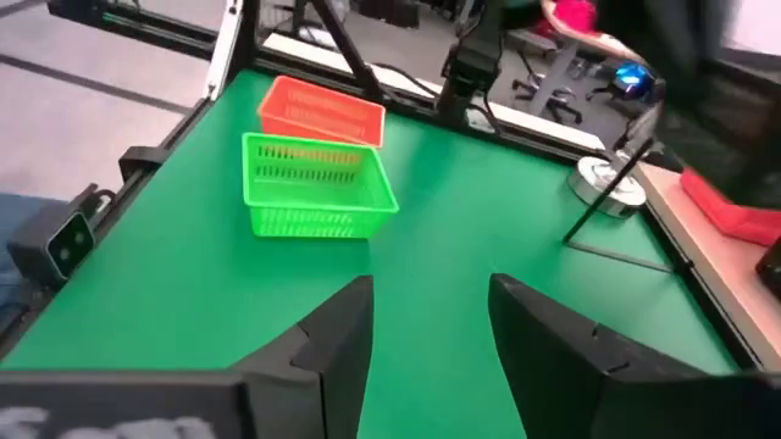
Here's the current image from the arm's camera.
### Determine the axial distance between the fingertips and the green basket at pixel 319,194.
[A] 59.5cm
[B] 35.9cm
B

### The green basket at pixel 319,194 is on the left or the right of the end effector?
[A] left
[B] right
A

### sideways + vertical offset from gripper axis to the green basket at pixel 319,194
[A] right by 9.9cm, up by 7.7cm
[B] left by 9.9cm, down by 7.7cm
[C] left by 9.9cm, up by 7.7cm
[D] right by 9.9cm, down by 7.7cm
B

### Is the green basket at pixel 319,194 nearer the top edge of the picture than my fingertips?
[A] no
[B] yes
B

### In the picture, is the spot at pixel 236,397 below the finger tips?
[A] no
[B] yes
B

